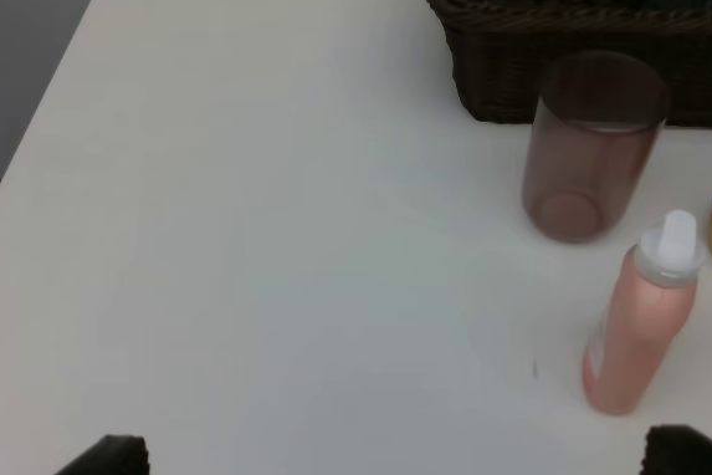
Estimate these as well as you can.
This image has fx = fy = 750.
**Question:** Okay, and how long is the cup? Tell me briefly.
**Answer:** The span of the cup along its longest direction is 11.2 cm.

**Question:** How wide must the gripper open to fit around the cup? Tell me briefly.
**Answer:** Measured across, the cup comes to 6.2 cm.

